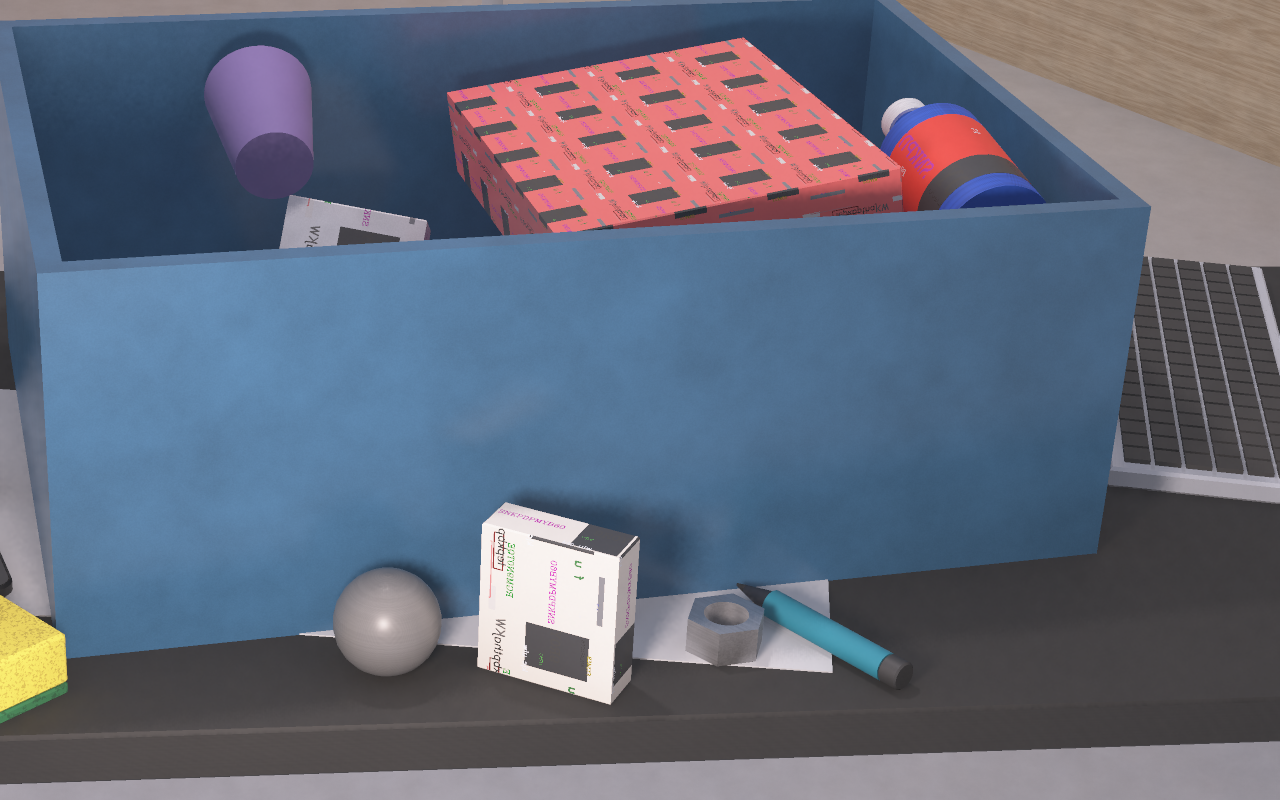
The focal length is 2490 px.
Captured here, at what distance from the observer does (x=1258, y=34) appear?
14.063ft

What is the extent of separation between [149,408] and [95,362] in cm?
3.8

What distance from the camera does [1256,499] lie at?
153.6cm

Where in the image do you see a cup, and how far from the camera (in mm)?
(263,119), 1499 mm

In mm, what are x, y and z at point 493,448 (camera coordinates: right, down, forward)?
(-78, 26, 1321)

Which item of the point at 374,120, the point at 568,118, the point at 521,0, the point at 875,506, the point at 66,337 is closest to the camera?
the point at 66,337

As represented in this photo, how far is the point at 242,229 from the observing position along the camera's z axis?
64.66 inches

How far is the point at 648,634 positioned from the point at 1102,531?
0.31m

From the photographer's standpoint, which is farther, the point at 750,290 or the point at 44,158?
the point at 44,158

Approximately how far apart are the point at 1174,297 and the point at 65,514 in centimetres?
85.8

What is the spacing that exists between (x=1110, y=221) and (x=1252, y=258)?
2.66 m

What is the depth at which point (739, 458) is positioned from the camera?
4.488 feet

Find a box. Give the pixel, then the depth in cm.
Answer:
(557, 602), 127.8 cm

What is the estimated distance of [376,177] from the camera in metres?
1.65

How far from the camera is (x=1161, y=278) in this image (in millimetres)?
1809

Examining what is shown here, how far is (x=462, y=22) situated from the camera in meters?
1.62

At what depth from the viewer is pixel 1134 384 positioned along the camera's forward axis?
1643 millimetres

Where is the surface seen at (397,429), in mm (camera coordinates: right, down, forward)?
(-127, 15, 1299)

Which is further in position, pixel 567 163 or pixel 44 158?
pixel 44 158
